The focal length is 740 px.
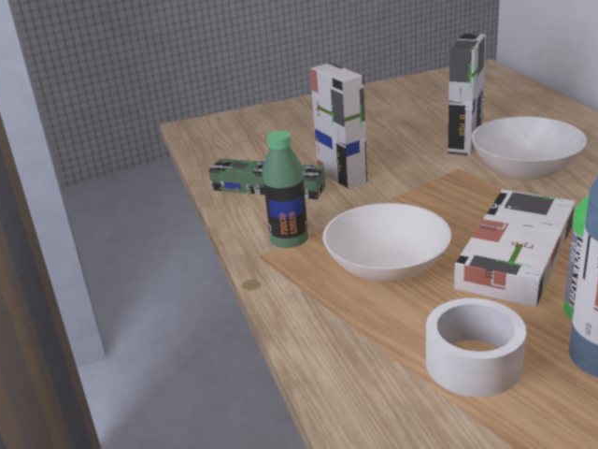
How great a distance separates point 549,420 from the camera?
2.251 feet

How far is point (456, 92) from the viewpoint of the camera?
1141 millimetres

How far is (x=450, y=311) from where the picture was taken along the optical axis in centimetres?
76.9

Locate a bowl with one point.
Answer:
[387, 240]

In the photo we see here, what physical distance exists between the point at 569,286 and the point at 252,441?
3.681 feet

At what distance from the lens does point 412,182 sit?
3.679 feet

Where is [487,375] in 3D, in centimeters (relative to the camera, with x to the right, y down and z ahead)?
(18.0, 14.4, 70.6)

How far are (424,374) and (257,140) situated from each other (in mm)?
665

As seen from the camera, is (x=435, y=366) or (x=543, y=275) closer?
(x=435, y=366)

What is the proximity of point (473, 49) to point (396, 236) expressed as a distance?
13.22 inches

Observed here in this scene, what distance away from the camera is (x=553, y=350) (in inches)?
30.28

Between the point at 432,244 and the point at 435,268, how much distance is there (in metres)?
0.033

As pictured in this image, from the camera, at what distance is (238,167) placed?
1.131 meters

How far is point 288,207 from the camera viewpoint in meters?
0.955

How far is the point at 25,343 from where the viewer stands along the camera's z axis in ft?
3.222

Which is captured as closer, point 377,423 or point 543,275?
point 377,423

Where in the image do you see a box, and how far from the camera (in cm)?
(515, 247), 87.6 cm

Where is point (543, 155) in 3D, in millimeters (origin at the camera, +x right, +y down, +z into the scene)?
(381, -107, 1150)
